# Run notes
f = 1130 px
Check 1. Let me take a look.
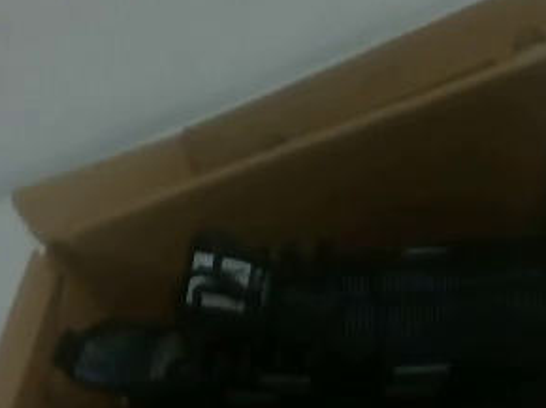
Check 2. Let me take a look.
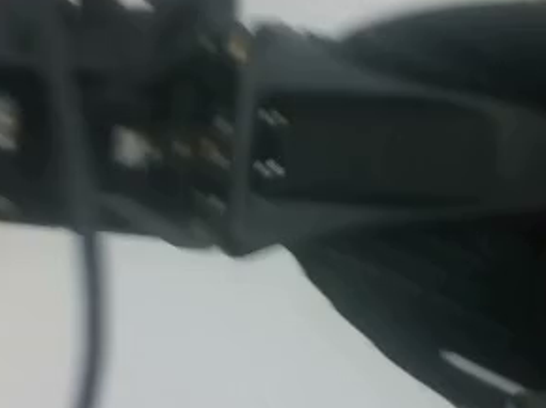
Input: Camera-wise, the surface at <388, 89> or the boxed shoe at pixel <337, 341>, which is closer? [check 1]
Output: The boxed shoe at pixel <337, 341>
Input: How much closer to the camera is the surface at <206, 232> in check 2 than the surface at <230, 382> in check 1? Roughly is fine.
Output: 11 inches
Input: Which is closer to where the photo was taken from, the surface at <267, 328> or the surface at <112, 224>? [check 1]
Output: The surface at <267, 328>
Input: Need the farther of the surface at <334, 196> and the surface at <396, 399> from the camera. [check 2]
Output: The surface at <396, 399>
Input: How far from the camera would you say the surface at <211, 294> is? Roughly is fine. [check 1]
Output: Approx. 21 inches
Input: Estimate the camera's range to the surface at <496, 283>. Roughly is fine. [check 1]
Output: Approx. 20 inches
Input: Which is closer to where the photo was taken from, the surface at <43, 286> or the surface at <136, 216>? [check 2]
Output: The surface at <136, 216>
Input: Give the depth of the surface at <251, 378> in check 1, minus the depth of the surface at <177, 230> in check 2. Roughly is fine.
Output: 11 inches
